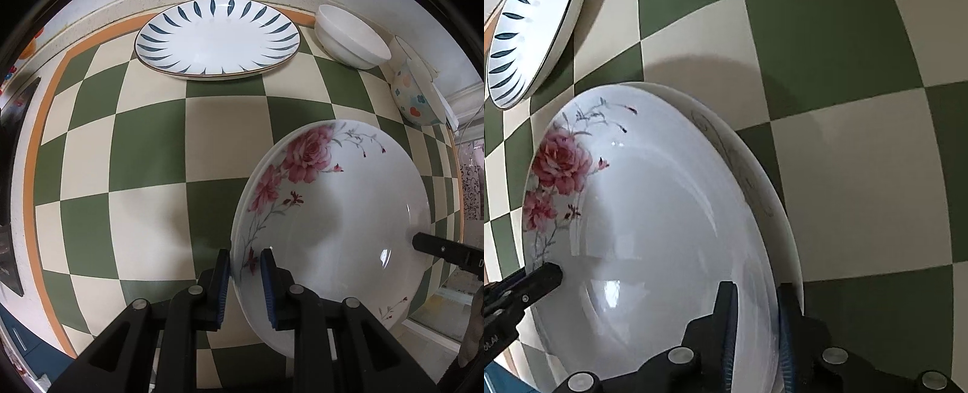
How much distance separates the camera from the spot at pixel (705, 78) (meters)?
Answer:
0.171 metres
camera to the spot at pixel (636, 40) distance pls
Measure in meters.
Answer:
0.196 metres
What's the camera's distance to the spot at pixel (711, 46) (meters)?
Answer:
0.169 metres
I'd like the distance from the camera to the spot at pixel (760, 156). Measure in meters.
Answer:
0.160 metres
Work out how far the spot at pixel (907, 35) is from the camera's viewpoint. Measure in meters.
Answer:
0.120 metres
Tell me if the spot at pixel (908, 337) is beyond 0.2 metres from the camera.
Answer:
Nope
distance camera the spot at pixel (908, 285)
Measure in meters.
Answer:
0.129 metres
